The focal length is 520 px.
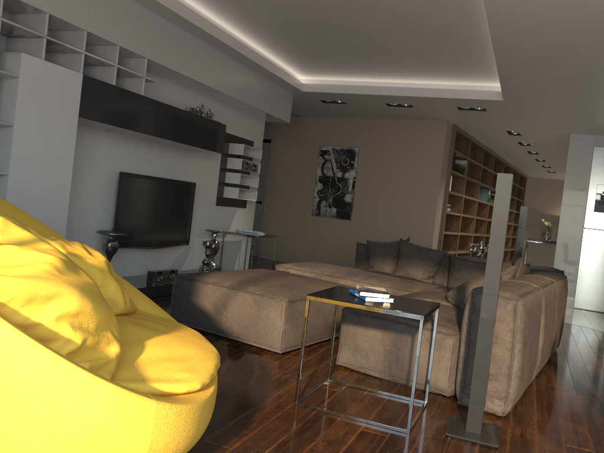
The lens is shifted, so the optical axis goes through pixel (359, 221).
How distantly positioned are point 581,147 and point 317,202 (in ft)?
13.5

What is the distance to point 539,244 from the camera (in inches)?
549

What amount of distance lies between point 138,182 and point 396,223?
408 cm

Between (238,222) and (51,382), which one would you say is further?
(238,222)

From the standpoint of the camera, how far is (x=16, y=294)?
132 cm

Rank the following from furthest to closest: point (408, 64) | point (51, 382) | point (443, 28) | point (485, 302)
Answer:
1. point (408, 64)
2. point (443, 28)
3. point (485, 302)
4. point (51, 382)

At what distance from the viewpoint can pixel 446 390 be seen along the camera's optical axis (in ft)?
9.64

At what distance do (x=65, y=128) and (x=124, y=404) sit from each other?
3088 millimetres

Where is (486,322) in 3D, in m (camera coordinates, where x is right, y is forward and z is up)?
(0.61, 2.48, -0.48)

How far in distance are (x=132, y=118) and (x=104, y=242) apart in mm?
1078

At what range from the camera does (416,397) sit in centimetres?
293

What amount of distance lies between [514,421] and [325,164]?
20.7 feet

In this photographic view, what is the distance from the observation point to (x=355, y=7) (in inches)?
170

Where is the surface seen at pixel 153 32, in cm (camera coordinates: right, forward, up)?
(-178, 449, 164)

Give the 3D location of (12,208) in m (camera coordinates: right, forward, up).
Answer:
(-1.54, 2.31, 0.06)

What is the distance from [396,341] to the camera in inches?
122

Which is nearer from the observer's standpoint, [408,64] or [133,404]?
[133,404]

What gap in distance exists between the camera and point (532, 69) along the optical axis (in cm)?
480

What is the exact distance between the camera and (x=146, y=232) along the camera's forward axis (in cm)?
505

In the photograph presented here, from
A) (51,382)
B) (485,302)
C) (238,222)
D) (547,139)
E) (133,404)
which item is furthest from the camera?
(547,139)

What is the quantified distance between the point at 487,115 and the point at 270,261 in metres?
4.27

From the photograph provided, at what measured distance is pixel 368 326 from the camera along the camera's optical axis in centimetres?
319
